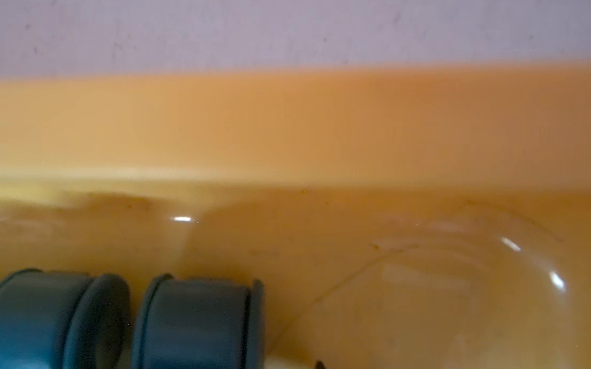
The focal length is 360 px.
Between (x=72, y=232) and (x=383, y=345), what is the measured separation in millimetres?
93

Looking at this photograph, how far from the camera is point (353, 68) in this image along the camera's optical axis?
0.091m

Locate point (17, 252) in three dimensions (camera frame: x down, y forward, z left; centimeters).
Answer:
(1.9, 9.7, 8.5)

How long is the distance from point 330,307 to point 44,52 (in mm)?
102

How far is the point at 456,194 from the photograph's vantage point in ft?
0.315

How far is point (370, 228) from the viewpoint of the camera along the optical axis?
0.319 feet

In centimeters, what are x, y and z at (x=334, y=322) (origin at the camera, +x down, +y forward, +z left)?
(3.5, 10.1, -1.0)

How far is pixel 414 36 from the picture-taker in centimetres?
9.1

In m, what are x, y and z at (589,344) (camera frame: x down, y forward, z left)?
(0.037, 0.102, -0.071)

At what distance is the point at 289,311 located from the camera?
0.330ft

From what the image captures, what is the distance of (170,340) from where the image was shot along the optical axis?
7.2cm

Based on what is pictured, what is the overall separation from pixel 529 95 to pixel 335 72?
0.144 ft

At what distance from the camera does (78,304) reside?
7.6cm

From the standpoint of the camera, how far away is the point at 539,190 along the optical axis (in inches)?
3.78

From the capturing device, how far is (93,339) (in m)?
0.077

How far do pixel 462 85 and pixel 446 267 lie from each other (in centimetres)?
4.2

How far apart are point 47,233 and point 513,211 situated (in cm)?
12.5

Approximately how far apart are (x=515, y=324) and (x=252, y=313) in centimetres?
6.8
